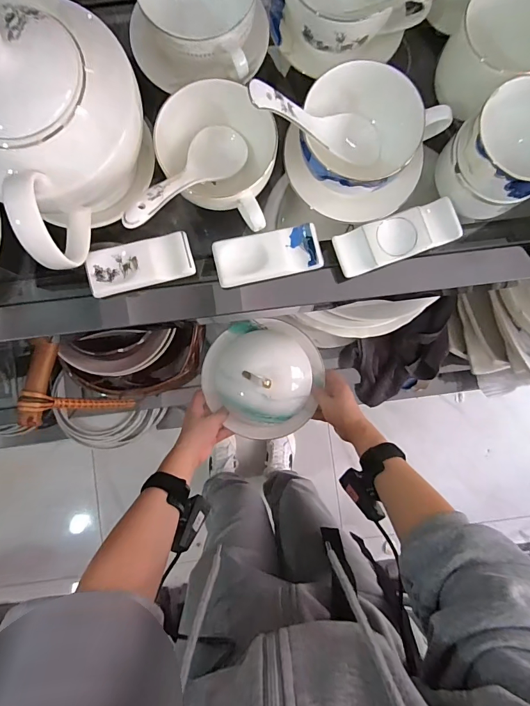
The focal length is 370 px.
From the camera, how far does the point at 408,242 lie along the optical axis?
0.974ft

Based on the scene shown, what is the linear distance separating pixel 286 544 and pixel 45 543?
129.7cm

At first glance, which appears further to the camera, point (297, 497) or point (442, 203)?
point (297, 497)

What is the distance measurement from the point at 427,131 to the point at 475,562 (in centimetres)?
35.5

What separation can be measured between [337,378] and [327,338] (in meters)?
0.085

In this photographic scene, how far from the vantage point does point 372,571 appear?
574mm

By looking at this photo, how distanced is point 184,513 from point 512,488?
1233 mm

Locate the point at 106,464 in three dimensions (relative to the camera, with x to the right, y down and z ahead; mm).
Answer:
(-522, 368, 1215)

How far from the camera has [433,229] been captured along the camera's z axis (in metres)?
0.299

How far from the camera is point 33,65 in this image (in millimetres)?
205

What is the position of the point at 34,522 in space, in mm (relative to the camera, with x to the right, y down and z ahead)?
(-930, 687, 1491)

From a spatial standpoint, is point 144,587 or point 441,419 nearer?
point 144,587

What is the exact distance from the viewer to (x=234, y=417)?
0.592 meters

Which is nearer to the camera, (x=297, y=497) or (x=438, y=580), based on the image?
(x=438, y=580)

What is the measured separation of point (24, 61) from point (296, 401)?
0.483m

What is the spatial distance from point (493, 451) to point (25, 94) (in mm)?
1450

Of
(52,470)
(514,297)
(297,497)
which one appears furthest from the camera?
(52,470)

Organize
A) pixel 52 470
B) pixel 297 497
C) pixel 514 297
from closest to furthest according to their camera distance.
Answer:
1. pixel 514 297
2. pixel 297 497
3. pixel 52 470

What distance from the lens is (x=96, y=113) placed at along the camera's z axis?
0.723 feet

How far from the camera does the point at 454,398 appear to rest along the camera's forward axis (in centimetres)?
123.5

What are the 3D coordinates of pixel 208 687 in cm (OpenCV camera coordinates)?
(-3.7, 21.8, 24.0)

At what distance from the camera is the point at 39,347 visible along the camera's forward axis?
1.405ft

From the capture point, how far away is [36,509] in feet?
4.925
